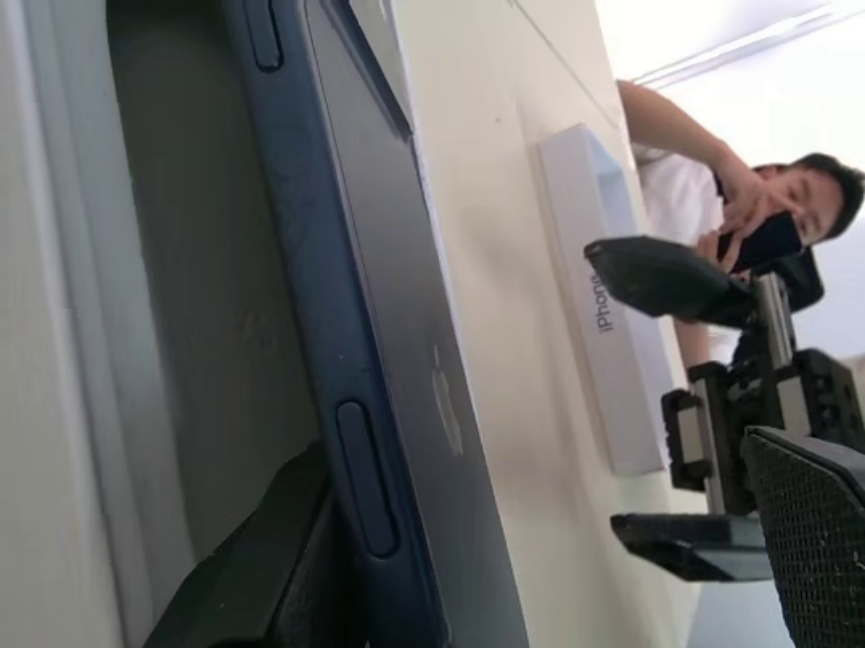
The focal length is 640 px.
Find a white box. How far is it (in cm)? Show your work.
Position in the image: (589, 196)
Edge pixels: (575, 128), (649, 472)
Size in pixels = √((649 − 575)² + (472 − 128)²) = 352 px
Real size ≈ 19.4 cm
Depth = focal length × real size / size in pixels = 640 × 19.4 / 352 = 35.3 cm
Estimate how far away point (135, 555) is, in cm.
8.9
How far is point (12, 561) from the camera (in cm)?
7.9
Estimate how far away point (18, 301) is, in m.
0.086
